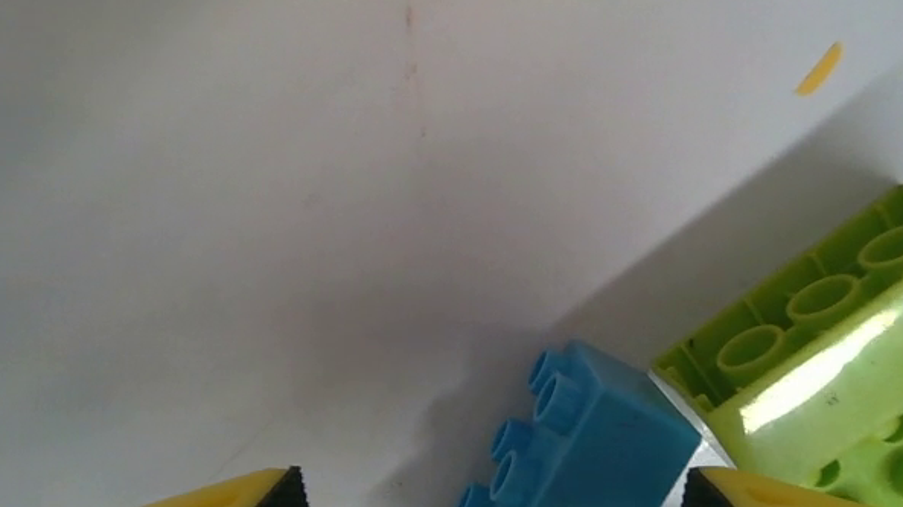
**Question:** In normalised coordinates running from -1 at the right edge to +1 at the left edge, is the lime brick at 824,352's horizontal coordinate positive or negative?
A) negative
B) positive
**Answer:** A

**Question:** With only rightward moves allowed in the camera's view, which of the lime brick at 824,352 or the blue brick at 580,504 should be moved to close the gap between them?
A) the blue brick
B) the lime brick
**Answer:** A

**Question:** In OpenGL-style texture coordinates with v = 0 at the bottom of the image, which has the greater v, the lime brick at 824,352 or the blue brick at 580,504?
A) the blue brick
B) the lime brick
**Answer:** B

